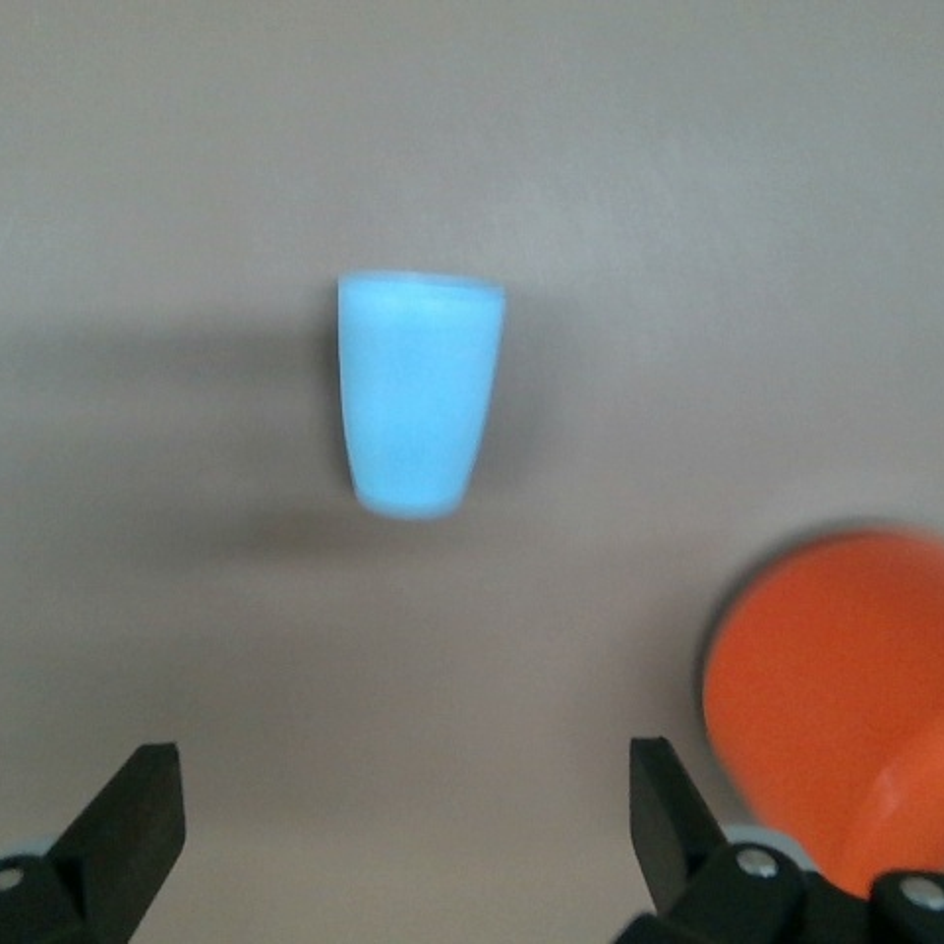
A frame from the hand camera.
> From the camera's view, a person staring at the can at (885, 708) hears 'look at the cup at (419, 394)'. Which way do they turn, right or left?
Left
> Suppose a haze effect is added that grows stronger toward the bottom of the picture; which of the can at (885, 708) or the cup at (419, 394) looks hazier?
The can
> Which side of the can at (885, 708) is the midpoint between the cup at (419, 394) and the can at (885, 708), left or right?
Left
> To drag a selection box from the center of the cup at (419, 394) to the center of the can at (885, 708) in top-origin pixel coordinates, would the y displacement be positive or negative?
Positive
